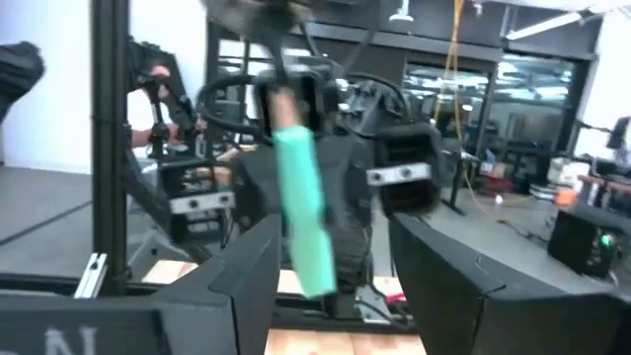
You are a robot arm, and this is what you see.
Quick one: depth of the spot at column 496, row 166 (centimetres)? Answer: 497.7cm
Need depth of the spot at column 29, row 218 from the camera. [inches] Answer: 104.9in
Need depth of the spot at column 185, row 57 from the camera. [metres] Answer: 3.551m
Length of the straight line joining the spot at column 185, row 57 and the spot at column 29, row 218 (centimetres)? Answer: 212.9cm
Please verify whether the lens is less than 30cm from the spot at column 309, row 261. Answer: Yes
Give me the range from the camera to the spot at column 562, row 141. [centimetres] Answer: 491.0cm
